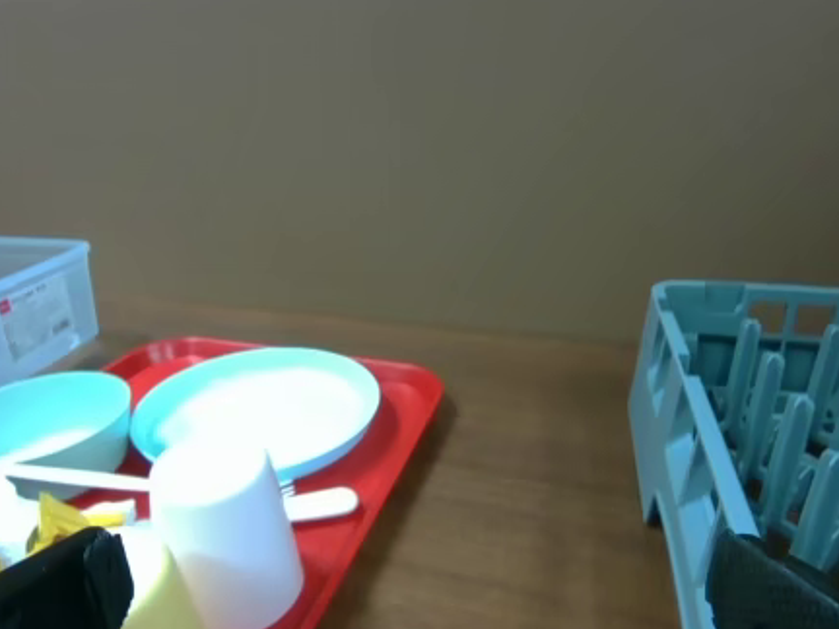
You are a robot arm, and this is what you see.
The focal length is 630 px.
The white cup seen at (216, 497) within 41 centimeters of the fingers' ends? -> Yep.
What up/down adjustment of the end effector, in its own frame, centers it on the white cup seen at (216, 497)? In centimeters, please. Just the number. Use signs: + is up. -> -11.7
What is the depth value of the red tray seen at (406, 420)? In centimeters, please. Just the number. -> 49.2
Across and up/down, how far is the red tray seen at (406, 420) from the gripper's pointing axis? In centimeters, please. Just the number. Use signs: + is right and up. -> (-1.2, -19.7)
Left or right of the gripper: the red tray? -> left
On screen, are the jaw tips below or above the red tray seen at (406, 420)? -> Below.
